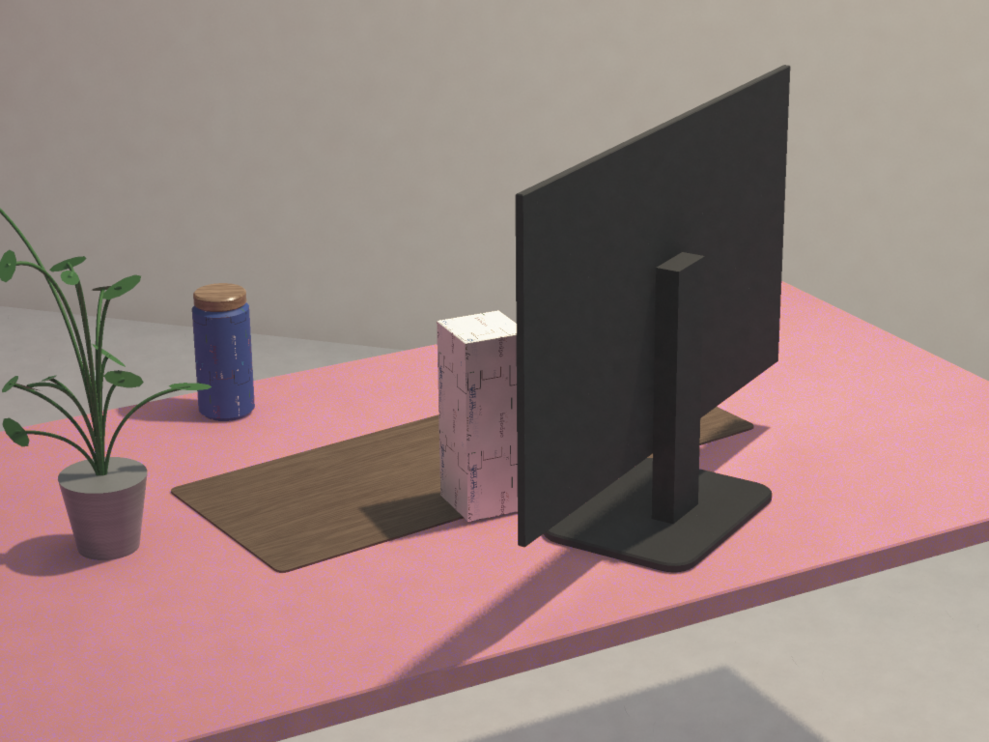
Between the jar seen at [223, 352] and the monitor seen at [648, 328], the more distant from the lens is the jar.
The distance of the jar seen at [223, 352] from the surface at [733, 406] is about 0.59 m.
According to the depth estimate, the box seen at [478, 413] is 2.15 m from the camera.
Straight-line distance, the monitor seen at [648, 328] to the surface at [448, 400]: 0.23 m.
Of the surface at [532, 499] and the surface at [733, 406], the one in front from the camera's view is the surface at [532, 499].
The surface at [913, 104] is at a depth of 4.35 m.
